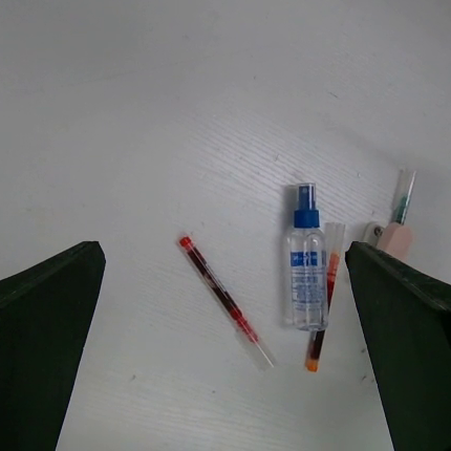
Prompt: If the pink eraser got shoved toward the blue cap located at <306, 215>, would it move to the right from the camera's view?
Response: no

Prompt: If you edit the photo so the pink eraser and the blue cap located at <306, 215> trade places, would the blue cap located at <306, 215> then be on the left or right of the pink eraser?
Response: right

